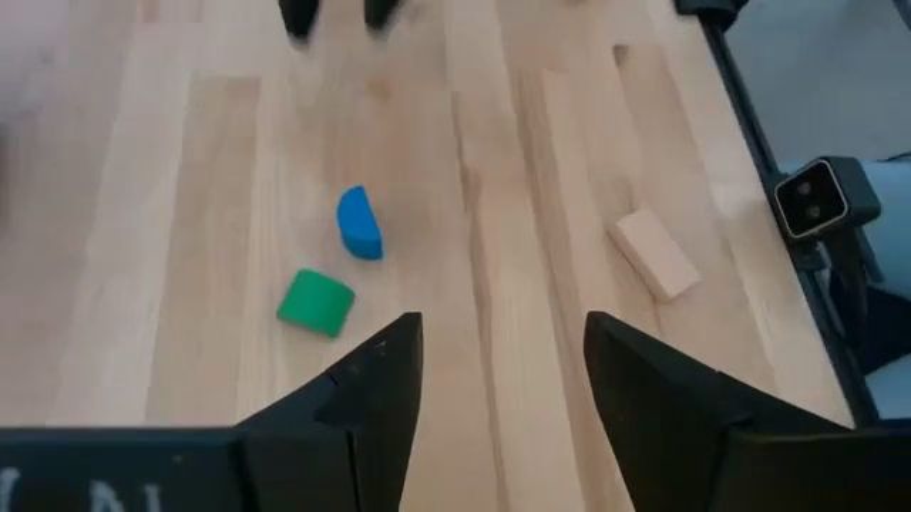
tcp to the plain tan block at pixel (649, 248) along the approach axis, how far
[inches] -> 7.4 inches.
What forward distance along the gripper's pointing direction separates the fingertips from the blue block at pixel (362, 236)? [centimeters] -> 15.7 centimeters.
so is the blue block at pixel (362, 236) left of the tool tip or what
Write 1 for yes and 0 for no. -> 1
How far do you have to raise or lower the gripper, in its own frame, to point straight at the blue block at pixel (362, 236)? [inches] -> 0.9 inches down.
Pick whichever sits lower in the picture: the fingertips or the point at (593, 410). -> The point at (593, 410).
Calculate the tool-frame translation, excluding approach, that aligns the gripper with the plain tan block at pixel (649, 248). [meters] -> 0.113 meters to the right, then 0.039 meters down.
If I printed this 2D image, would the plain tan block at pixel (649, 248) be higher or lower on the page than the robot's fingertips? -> Higher.
